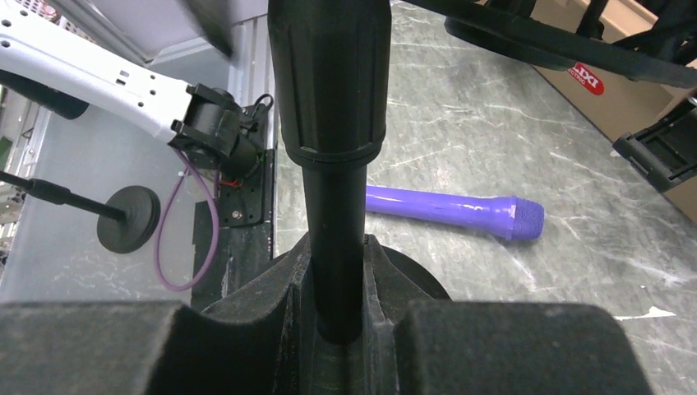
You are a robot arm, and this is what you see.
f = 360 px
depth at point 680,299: 35.2 cm
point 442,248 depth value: 43.0 cm
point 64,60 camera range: 34.4 cm
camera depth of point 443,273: 42.0 cm
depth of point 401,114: 50.8 cm
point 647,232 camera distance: 37.9 cm
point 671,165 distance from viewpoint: 26.1 cm
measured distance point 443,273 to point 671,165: 23.5 cm
